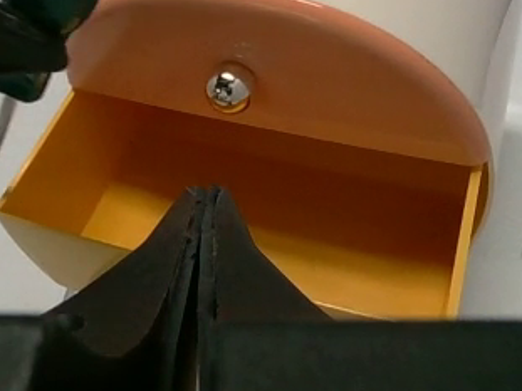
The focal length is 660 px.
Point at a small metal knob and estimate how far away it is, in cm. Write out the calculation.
Position in the image: (229, 89)
Edges: (229, 64), (229, 113)
Span in the image = 113 − 64 = 49 px
Actual span ≈ 2.1 cm
Distance = focal length × actual span / span in the image = 660 × 2.1 / 49 = 28.3 cm
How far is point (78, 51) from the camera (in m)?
0.33
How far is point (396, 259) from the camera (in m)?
0.34
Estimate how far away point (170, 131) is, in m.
0.42
